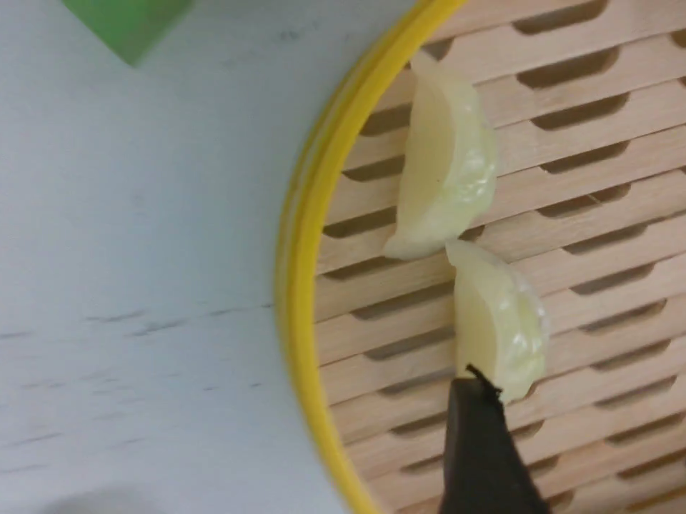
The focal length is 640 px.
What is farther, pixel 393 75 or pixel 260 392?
pixel 260 392

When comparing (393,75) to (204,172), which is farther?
(204,172)

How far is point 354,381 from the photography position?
21.0 centimetres

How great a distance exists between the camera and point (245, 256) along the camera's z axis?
0.758 ft

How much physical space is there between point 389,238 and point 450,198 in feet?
0.076

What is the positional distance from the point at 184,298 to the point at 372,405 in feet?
0.254

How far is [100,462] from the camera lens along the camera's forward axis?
0.237 metres

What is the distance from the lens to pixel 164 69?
0.710 feet

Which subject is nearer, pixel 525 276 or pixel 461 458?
pixel 461 458

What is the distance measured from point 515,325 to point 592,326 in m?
0.035

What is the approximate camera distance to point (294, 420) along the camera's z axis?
0.242m

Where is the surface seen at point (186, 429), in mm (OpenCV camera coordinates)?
(-58, 64, 238)

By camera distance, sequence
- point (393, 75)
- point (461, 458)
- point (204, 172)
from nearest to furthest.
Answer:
point (461, 458)
point (393, 75)
point (204, 172)

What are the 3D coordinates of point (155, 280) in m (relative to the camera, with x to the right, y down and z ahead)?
(-0.066, 0.009, 0.229)

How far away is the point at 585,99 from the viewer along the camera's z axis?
20.3cm

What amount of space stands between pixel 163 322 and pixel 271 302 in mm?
39

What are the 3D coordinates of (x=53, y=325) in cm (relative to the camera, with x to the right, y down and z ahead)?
(-10.1, 2.4, 22.8)

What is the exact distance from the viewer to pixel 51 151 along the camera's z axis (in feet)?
0.714

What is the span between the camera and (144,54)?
214 millimetres

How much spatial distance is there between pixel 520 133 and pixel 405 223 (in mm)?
46

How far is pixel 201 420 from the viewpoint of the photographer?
239 mm

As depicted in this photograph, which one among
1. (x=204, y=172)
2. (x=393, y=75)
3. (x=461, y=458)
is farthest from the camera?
(x=204, y=172)
